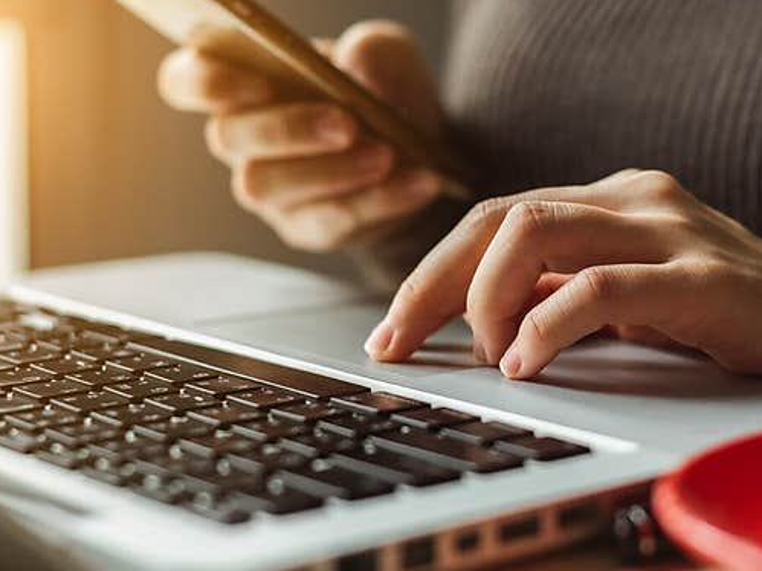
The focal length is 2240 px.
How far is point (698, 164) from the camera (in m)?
0.74
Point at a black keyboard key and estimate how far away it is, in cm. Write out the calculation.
Location: (252, 368)
Edges: (130, 344), (362, 390)
Size in pixels = sqrt((362 - 130)^2 + (390 - 344)^2) = 237 px
Actual size: about 5.6 cm
Depth = focal length * actual size / size in pixels = 2240 * 5.6 / 237 = 52.9 cm
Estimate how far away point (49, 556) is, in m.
0.42
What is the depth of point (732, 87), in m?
0.74
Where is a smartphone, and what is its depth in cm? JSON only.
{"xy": [251, 40], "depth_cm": 63.9}
